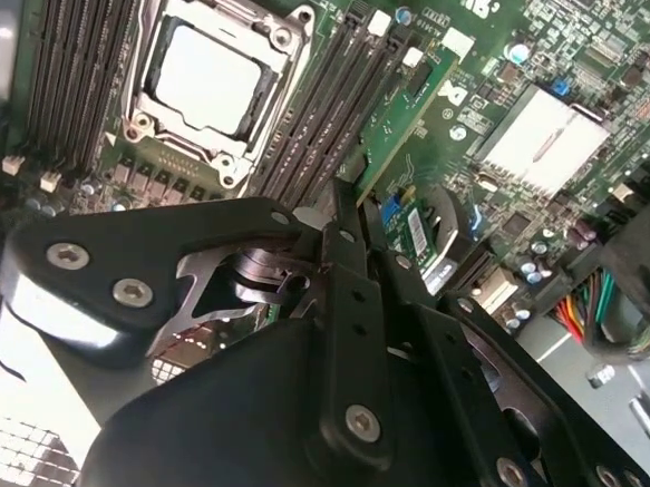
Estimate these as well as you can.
(1) Is the separation between the surface at (287,426) and the camera under 200 millimeters?
Solution: Yes.
(2) From this vantage point, how far off is the surface at (599,396) in mm? Just the number.
Solution: 226
(3) Quick one: depth of the surface at (272,152) in mm? Just the number.
Solution: 233
(4) quick check: the surface at (297,480) or the surface at (190,110) closer to cam?
Solution: surface at (297,480)
(5) How much distance separates the camera from the surface at (389,132) in mm? Just the number.
Solution: 160
